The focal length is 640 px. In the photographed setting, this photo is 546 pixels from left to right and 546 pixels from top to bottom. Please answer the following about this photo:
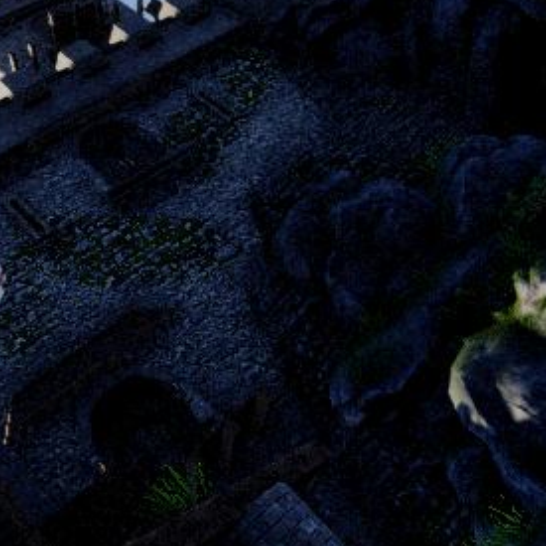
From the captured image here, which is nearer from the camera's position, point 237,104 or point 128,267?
point 128,267

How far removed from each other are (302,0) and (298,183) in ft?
39.0

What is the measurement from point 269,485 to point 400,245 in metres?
10.4

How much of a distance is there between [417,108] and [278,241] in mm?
10319

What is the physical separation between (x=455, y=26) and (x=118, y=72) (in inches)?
554

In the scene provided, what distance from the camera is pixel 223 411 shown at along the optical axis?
18754 millimetres

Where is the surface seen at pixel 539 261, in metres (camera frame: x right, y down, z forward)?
(5.28, -0.30, 13.57)

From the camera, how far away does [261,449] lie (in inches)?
715

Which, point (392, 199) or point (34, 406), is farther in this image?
point (392, 199)

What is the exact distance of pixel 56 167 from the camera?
23.5m

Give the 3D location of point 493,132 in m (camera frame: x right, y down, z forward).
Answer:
(8.40, -5.58, 25.60)

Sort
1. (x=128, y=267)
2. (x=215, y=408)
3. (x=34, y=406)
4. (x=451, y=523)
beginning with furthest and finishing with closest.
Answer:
(x=128, y=267), (x=215, y=408), (x=34, y=406), (x=451, y=523)

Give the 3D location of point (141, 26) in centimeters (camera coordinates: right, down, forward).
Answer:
(-601, -1118, 2763)

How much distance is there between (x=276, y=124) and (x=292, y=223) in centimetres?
763

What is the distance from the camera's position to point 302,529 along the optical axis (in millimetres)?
8234

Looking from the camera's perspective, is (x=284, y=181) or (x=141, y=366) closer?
(x=141, y=366)

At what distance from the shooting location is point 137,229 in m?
22.2

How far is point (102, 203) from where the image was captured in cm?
2271

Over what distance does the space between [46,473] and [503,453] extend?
1189 cm

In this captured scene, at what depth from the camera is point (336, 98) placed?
1069 inches

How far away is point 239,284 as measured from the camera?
21.4 metres

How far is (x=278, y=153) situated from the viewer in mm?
25176

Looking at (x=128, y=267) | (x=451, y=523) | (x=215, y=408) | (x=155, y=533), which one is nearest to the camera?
(x=155, y=533)
